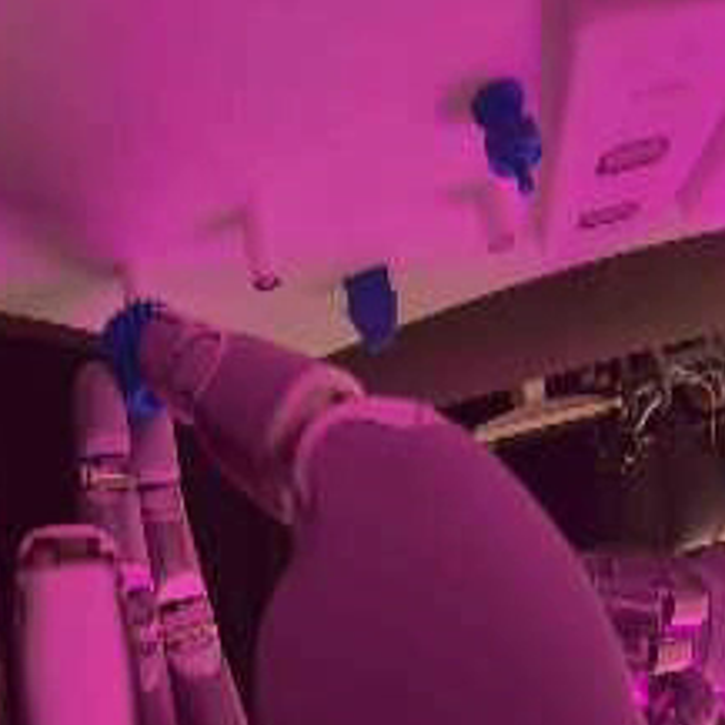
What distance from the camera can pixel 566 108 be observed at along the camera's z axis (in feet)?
0.357

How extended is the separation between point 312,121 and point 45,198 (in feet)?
0.210

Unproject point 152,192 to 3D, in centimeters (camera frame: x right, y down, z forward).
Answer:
(-5.0, -3.7, 10.6)

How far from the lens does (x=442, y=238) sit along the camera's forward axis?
0.181 m

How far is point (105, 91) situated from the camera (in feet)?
0.248

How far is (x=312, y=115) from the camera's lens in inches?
4.10

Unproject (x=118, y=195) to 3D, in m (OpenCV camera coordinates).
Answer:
(-0.057, -0.036, 0.102)

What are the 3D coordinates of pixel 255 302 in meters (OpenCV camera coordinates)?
(-0.044, -0.021, 0.188)

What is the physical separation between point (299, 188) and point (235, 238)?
26 mm

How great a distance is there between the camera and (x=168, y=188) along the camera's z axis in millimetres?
108

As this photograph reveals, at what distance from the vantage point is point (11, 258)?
10.1cm

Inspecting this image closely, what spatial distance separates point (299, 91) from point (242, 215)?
0.138 feet

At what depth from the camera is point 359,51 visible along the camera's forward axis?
0.091m

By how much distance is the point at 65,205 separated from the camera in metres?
0.095

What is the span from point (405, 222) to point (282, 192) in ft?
0.167

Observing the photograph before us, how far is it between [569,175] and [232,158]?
100 millimetres

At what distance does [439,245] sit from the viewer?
7.33 inches

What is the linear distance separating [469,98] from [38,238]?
11.3 centimetres
